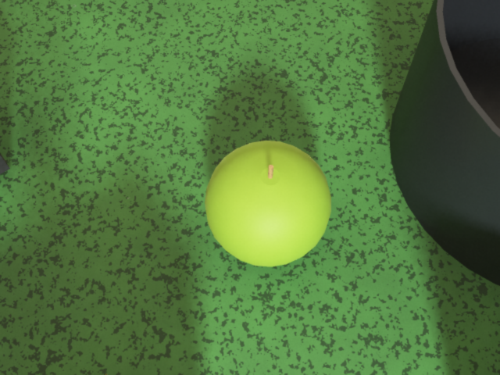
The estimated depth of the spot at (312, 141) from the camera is 38.2 centimeters.
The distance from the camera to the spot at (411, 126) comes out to 32.9 centimeters.
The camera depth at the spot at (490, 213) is 28.9 centimeters.
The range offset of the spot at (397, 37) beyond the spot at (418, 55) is 10.5 centimeters.
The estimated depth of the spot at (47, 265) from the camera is 34.3 centimeters.
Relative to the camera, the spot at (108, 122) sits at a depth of 38.7 centimeters.
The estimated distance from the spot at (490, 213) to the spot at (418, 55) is 9.2 centimeters.
